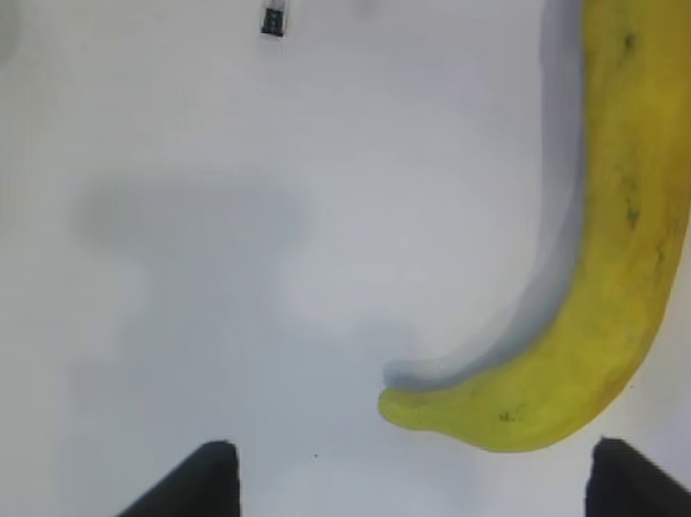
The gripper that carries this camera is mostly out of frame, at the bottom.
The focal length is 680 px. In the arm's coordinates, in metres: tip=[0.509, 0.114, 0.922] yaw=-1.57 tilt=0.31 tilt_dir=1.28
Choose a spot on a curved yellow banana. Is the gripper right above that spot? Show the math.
Curved yellow banana: pixel (608, 262)
Spot straight below the gripper: (525, 298)
Error right in the image: about 0.029 m
Error up in the image: about 0.024 m
Image right, in the arm's axes = (cos(yaw), sin(yaw)) = (cos(-1.57), sin(-1.57)) = (0.001, -1.000)
Image up, in the arm's axes = (-sin(yaw), cos(yaw)) = (1.000, 0.001)
Move = error right * image right + error up * image up = 0.029 * (0.001, -1.000) + 0.024 * (1.000, 0.001) = (0.024, -0.029) m
New position = tip + move = (0.509, 0.114) + (0.024, -0.029) = (0.533, 0.085) m
Distance to move = sqrt(0.024^2 + (-0.029)^2) = 0.038 m
Lined up (within 0.02 m)? 0.038 >= 0.02, so no
